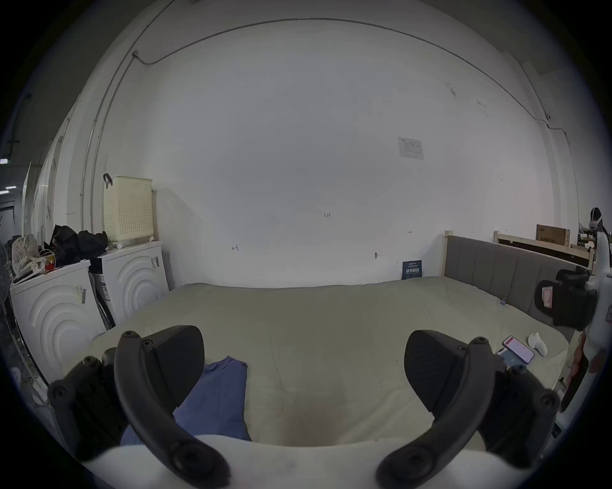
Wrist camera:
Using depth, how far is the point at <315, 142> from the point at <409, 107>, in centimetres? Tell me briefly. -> About 88.0 centimetres apart.
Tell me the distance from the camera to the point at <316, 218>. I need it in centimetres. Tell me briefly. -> I'd estimate 116.4 centimetres.
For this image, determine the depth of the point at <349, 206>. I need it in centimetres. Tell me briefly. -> It's about 115.2 centimetres away.
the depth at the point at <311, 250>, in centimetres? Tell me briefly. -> 119.2 centimetres or so.
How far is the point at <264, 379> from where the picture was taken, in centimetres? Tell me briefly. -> Looks like 40.9 centimetres.
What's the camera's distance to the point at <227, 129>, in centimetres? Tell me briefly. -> Its depth is about 106.5 centimetres.
